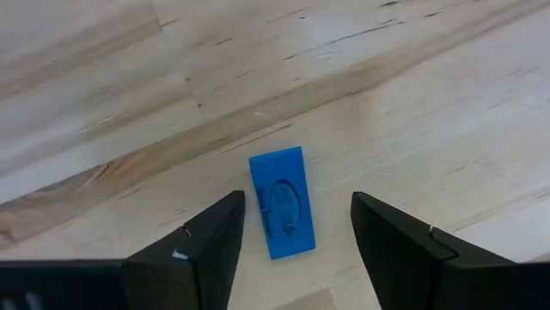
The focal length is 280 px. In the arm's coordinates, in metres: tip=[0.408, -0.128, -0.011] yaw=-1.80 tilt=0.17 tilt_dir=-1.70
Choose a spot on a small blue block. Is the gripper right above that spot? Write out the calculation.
Small blue block: at (282, 213)
Going straight down, the gripper lands at: (302, 206)
Gap right in the image ≈ -0.008 m
Gap up in the image ≈ -0.002 m
Image right, in the arm's axes = (cos(yaw), sin(yaw)) = (cos(-1.80), sin(-1.80)) = (-0.227, -0.974)
Image up, in the arm's axes = (-sin(yaw), cos(yaw)) = (0.974, -0.227)
Move = gap right × image right + gap up × image up = -0.008 × (-0.227, -0.974) + (-0.002) × (0.974, -0.227) = (0.000, 0.008) m
New position = tip + move = (0.408, -0.128) + (0.000, 0.008) = (0.408, -0.120) m
Length of the move = √(0.000² + 0.008²) = 0.008 m
Lined up (within 0.02 m)? 0.008 < 0.02, so yes
